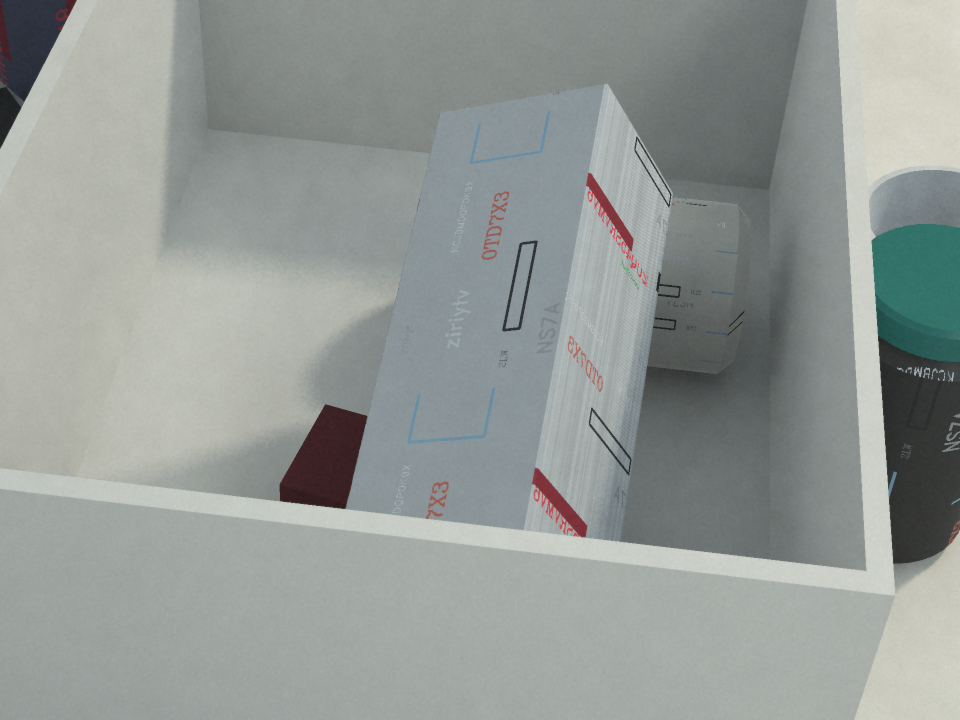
1. the box seen at (521, 322) vs pixel (874, 608), which is further away
box seen at (521, 322)
2. The box seen at (521, 322) is how far from pixel (472, 101) (cm)? Digits only.
28.6
3. Estimate depth: pixel (685, 216). (in cm) Digits only.
75.1
4. If I'm looking through this camera, how far away is pixel (925, 525) (cm)? Digits only.
69.7
5. Compare the depth of pixel (23, 671) and pixel (472, 101). Which is farther?
pixel (472, 101)
6. i need the depth for pixel (893, 213)
(in cm) Digits only.
77.1
7. How far from the camera would you say pixel (870, 351) is (cm)? Digits only.
56.0
